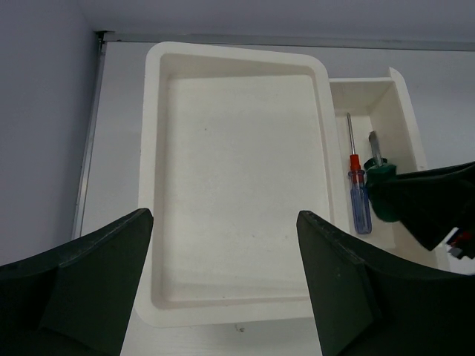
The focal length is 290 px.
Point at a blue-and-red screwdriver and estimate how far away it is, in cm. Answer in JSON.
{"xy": [360, 203], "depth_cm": 35.8}
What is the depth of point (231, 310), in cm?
23.8
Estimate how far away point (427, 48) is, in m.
0.634
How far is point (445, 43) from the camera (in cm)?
63.7
